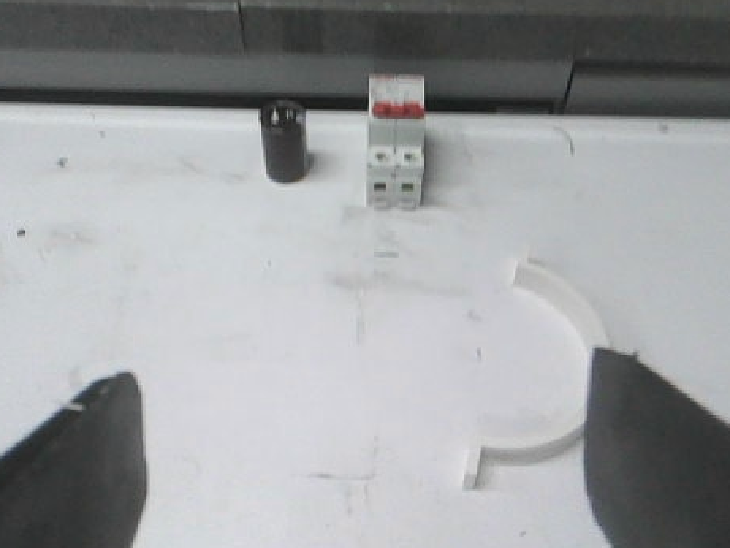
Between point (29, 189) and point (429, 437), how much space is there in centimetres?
30.9

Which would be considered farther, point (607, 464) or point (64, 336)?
point (64, 336)

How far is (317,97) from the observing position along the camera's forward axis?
1.844 feet

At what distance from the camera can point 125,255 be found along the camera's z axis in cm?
48.3

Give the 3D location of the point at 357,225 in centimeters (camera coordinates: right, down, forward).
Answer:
(-0.5, -3.1, 49.7)

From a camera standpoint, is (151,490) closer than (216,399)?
Yes

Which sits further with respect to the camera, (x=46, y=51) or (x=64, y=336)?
(x=46, y=51)

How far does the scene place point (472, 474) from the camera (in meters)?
0.391

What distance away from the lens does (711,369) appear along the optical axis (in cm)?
43.7

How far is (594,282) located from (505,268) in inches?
2.07

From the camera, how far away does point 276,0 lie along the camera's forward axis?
1.591 feet

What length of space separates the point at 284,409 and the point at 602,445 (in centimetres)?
32.2

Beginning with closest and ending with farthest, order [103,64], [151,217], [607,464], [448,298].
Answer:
1. [607,464]
2. [448,298]
3. [151,217]
4. [103,64]

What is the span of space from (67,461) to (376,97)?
398mm

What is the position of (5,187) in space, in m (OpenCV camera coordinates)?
(-0.239, -0.057, 0.516)

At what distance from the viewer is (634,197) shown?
51.2 cm

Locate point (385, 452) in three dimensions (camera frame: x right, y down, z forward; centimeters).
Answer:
(1.0, 9.1, 40.9)

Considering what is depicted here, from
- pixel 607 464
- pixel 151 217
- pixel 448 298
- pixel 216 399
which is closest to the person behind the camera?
pixel 607 464

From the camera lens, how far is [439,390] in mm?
430

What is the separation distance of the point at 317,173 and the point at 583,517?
0.872ft

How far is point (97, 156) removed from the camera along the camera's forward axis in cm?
53.4

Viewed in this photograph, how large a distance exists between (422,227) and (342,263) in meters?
0.058

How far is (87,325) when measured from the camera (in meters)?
0.453
